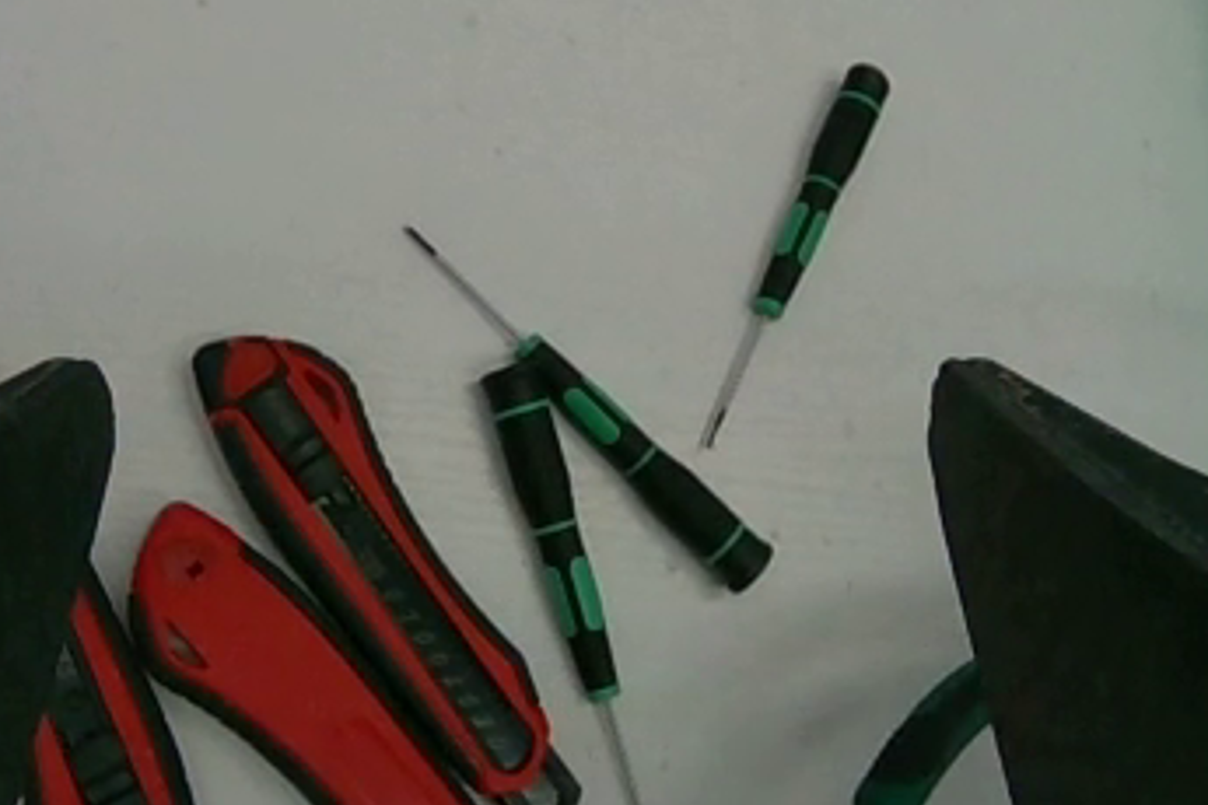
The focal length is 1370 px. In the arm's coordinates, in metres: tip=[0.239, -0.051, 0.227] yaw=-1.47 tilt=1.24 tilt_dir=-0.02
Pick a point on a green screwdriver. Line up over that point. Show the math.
Green screwdriver: pixel (852, 113)
Where the gripper would land: (269, 568)
Gap right in the image ≈ 0.185 m
Gap up in the image ≈ 0.155 m
Image right, in the arm's axes = (cos(yaw), sin(yaw)) = (cos(-1.47), sin(-1.47)) = (0.101, -0.995)
Image up, in the arm's axes = (-sin(yaw), cos(yaw)) = (0.995, 0.101)
Move = gap right × image right + gap up × image up = 0.185 × (0.101, -0.995) + 0.155 × (0.995, 0.101) = (0.173, -0.168) m
Goal = tip + move = (0.239, -0.051) + (0.173, -0.168) = (0.412, -0.219) m
Length of the move = √(0.173² + (-0.168)²) = 0.241 m
Lined up to begin with (within 0.02 m)? 0.241 ≥ 0.02, so no
